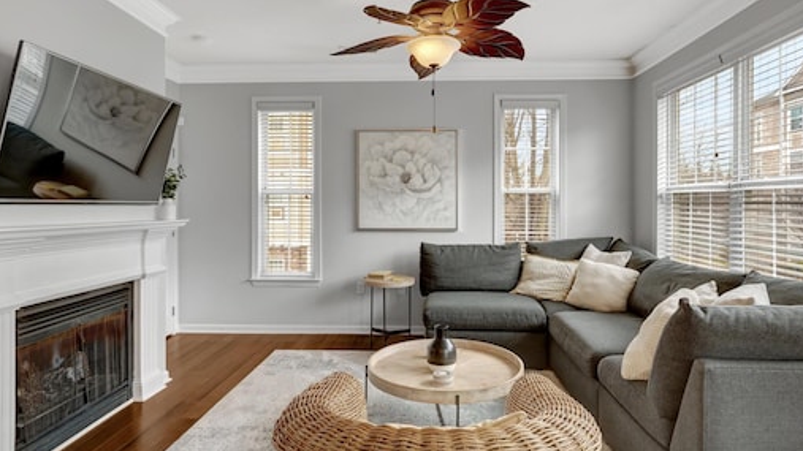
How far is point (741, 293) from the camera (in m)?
2.121
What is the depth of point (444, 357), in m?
2.215
